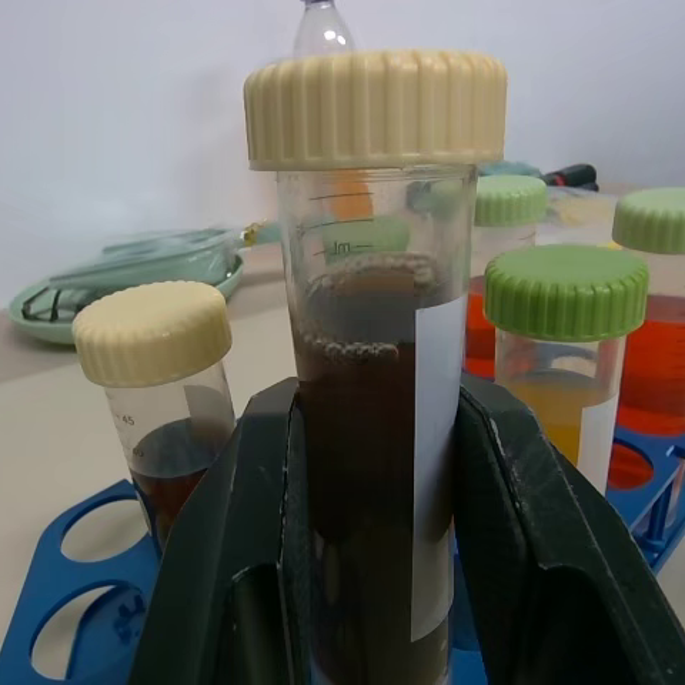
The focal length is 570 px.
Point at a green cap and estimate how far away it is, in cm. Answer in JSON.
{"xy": [568, 293], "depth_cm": 11.7}
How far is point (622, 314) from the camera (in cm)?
11.9
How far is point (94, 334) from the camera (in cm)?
12.4
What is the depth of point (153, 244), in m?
0.498
